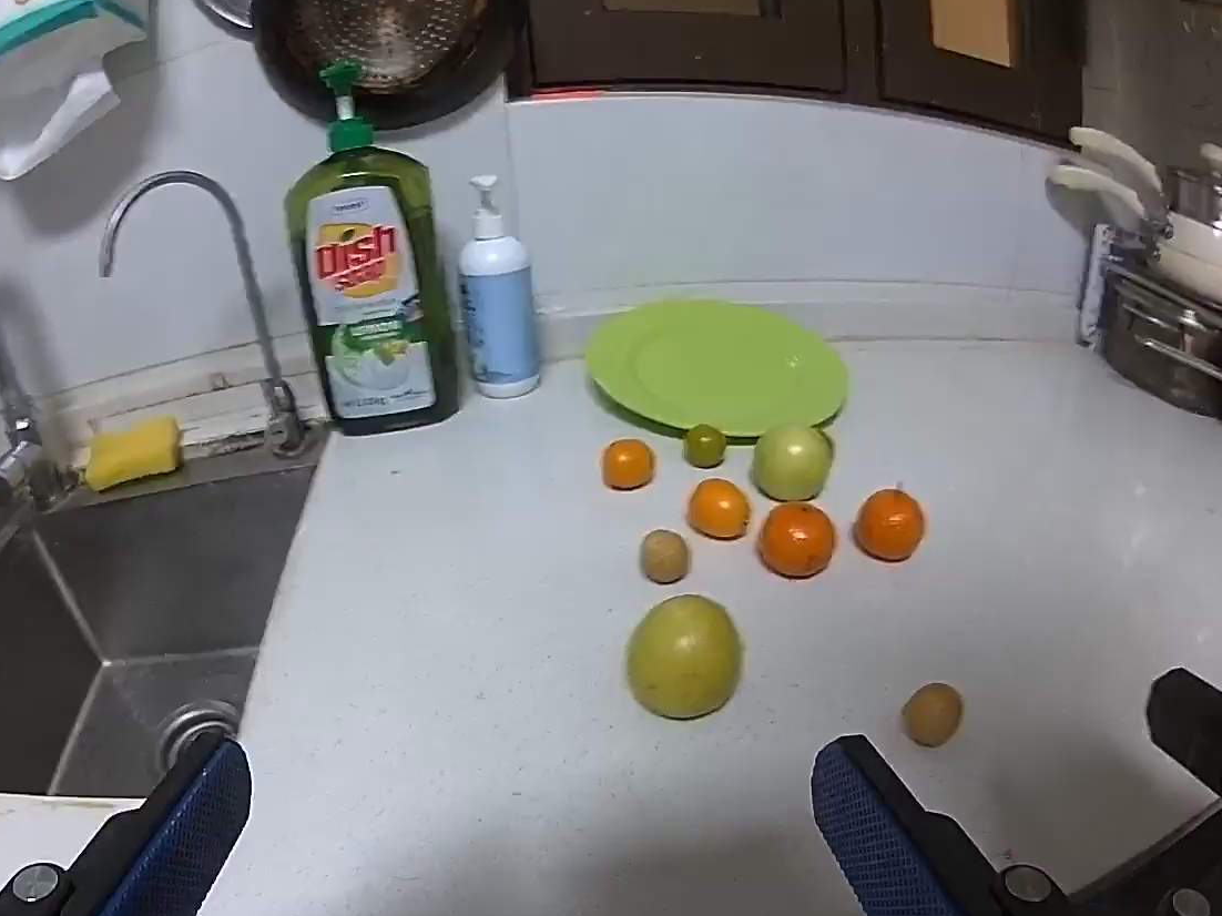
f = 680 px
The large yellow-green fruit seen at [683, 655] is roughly 0.047 meters across.
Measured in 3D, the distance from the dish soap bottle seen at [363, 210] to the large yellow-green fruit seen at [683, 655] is 0.372 meters.
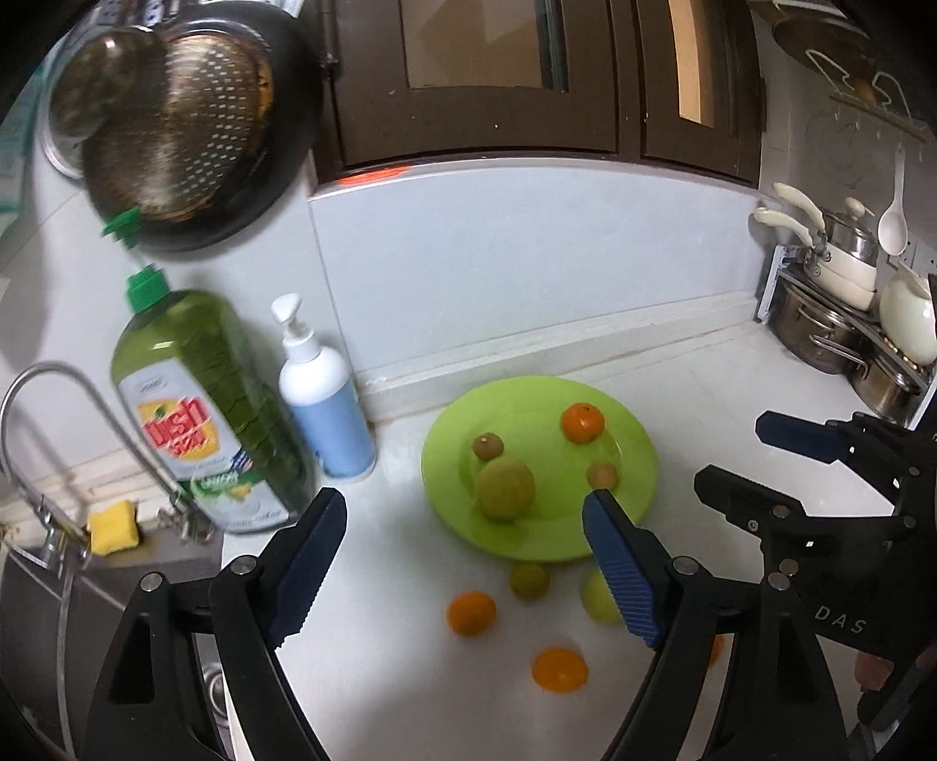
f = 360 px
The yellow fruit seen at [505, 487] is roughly 0.046 meters across.
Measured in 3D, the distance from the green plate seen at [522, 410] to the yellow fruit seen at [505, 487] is 0.133 meters.
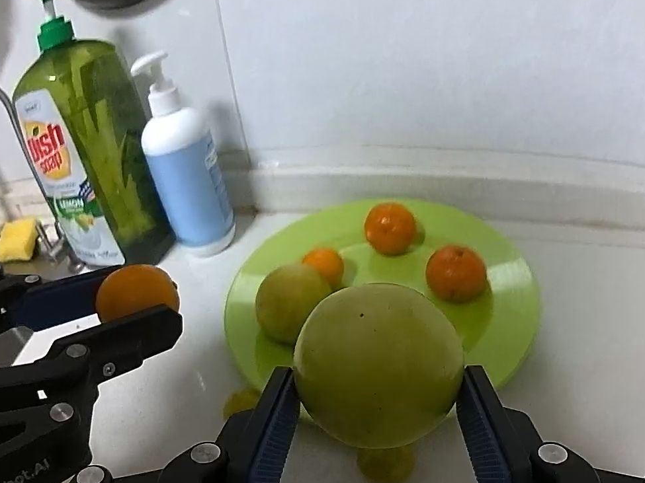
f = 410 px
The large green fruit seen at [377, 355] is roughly 0.047 meters across.
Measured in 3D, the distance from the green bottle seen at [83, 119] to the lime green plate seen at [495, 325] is 0.342 meters.
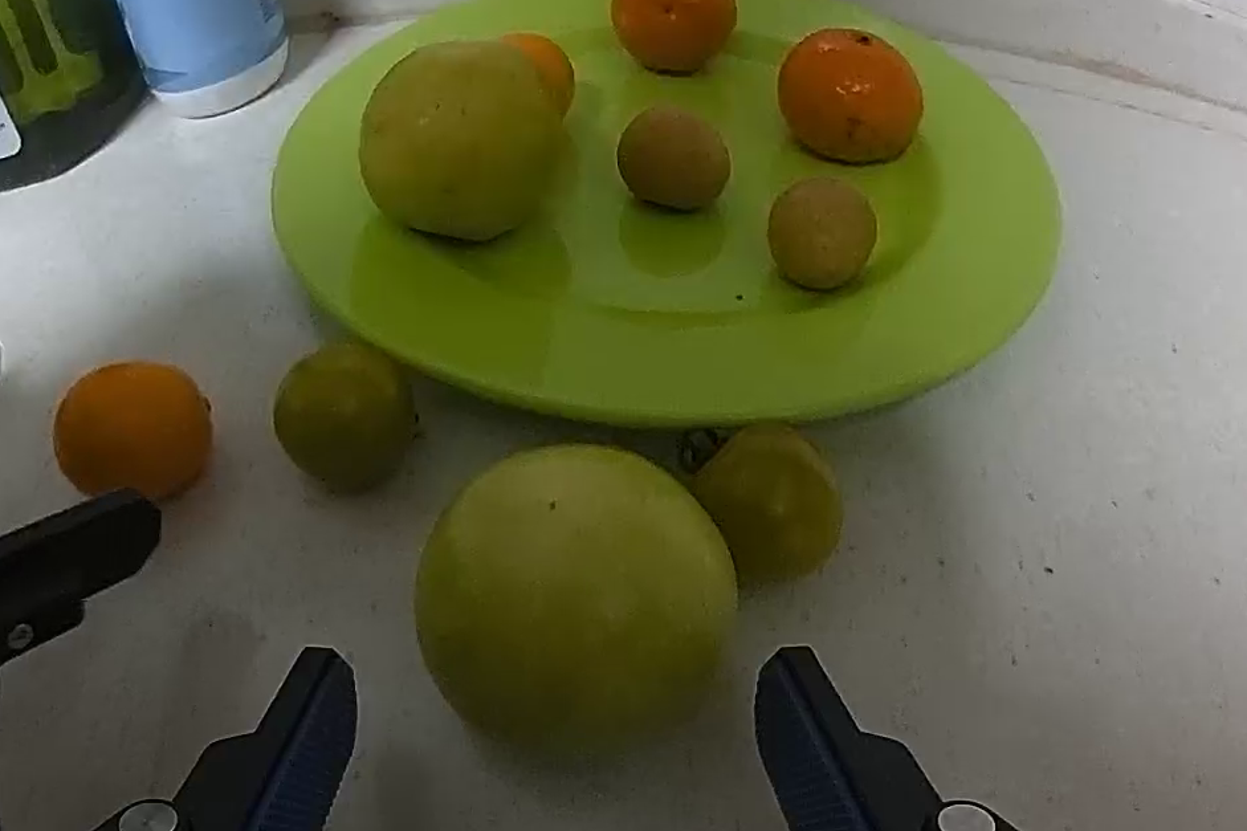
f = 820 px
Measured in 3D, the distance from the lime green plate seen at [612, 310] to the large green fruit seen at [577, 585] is 0.092 meters.
